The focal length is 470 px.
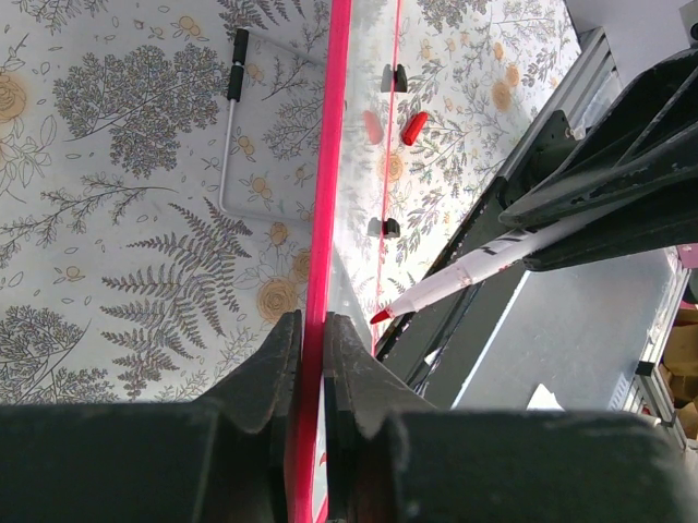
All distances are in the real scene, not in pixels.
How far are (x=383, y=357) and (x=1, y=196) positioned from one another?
1.143 feet

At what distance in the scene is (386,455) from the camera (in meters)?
0.032

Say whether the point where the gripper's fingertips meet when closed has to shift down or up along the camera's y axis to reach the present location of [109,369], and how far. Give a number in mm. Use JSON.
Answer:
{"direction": "down", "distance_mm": 55}

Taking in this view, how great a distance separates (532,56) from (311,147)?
41.0 cm

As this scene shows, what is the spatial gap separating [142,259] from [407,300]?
0.239m

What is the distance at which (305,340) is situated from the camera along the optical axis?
121 millimetres

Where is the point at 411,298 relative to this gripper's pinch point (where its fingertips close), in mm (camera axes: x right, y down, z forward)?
(31, -8, 9)

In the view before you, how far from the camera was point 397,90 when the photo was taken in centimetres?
48.7

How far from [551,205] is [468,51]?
482mm

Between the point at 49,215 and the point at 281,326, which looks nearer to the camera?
the point at 281,326

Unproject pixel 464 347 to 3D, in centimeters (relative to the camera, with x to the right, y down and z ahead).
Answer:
(13.4, 10.1, 55.7)

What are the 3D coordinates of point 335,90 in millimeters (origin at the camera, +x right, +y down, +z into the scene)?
(-4, -51, 139)

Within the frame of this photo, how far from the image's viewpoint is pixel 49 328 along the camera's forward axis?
0.956 feet

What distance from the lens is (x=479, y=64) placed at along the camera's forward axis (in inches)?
22.72

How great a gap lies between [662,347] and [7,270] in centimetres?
107.8

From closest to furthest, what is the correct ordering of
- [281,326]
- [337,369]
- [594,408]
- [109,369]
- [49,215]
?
[337,369] → [281,326] → [49,215] → [109,369] → [594,408]

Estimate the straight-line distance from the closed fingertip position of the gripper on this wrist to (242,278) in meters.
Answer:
0.241

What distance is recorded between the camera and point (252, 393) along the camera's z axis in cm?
8.0

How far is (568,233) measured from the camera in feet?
0.497

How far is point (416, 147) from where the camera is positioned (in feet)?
1.664

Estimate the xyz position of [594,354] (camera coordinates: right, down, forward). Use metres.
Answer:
(0.393, 0.150, 0.767)

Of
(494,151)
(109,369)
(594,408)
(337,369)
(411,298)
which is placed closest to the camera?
(337,369)

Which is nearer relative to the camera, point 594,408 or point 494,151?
point 494,151

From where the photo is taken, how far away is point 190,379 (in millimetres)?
350

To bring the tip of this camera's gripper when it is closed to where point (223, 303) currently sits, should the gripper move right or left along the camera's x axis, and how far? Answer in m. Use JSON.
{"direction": "left", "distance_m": 0.090}
